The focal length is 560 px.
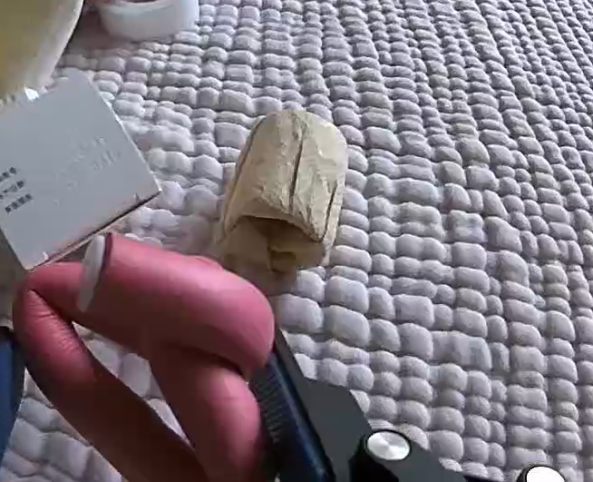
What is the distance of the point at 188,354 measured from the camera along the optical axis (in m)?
0.09

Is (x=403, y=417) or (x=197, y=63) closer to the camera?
(x=403, y=417)

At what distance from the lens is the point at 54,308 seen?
95mm

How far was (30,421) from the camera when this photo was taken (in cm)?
11.9

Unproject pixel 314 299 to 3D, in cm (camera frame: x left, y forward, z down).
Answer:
(-0.5, 15.0, 1.5)

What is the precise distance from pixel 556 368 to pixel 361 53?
13.9 cm

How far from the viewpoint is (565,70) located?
0.22m

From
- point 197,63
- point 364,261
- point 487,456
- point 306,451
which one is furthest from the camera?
point 197,63

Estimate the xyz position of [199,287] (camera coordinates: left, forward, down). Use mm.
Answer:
(16, 92, 8)

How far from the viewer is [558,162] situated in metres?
0.19

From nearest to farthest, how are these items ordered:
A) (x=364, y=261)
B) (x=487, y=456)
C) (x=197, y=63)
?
(x=487, y=456) → (x=364, y=261) → (x=197, y=63)

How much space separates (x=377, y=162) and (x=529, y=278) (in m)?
0.06

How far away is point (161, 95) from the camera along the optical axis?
0.19m

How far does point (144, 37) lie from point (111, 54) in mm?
17

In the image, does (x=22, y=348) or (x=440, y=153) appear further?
(x=440, y=153)

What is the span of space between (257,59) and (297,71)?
0.02 metres

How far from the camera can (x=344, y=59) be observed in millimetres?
212

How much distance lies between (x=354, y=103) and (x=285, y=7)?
6.7cm

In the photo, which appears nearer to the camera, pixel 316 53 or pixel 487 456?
pixel 487 456

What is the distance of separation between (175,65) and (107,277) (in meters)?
0.14

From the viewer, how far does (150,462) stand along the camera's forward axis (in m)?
0.09

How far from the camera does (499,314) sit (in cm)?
15.1

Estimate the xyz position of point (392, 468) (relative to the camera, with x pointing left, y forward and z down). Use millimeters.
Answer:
(-15, 75, 32)
